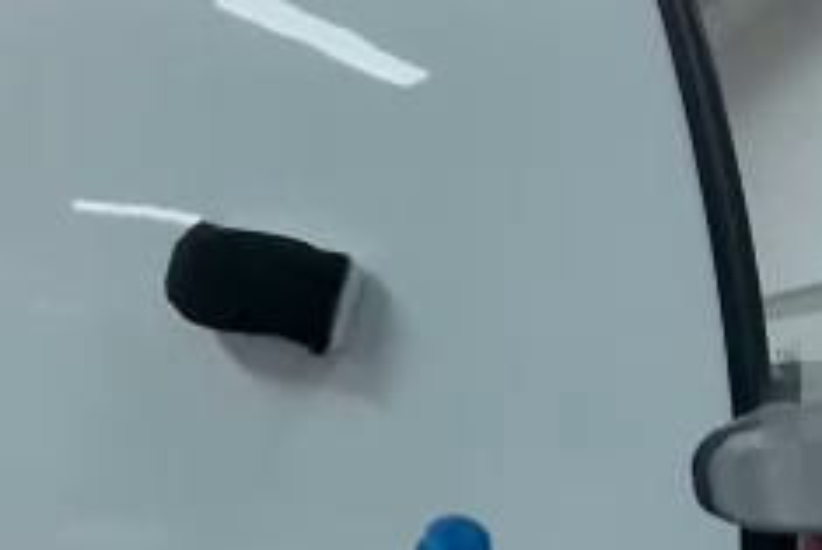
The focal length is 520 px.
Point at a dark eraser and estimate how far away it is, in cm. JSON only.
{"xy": [257, 282], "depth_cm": 27.3}
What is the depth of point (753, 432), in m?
0.130
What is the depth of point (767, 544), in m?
0.220
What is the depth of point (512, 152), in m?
0.276
